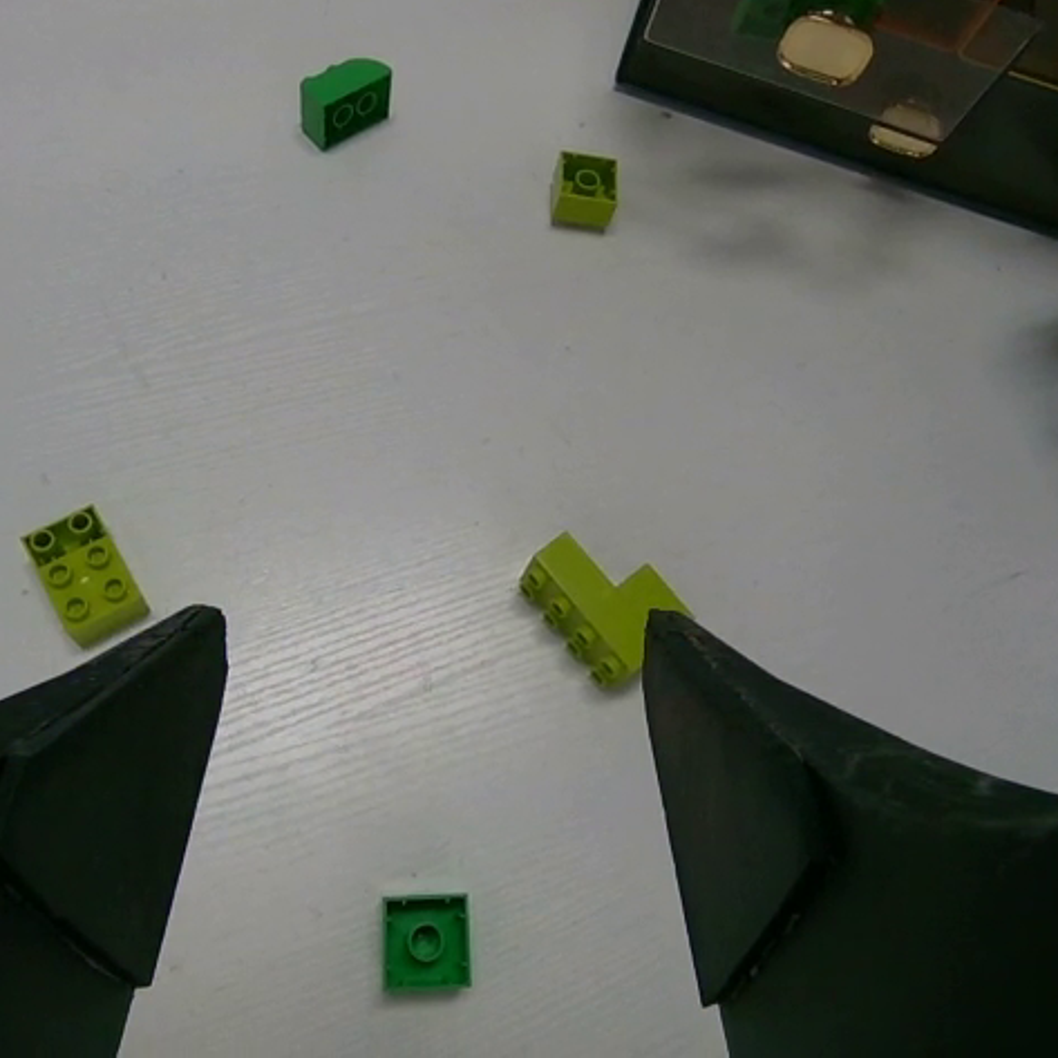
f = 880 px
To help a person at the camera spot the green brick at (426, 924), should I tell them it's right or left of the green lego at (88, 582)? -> Right
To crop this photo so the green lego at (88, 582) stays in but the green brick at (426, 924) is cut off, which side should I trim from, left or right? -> Right
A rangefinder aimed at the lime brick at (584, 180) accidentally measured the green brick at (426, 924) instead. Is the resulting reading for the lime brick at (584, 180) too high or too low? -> Too low
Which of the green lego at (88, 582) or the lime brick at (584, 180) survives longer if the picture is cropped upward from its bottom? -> The lime brick
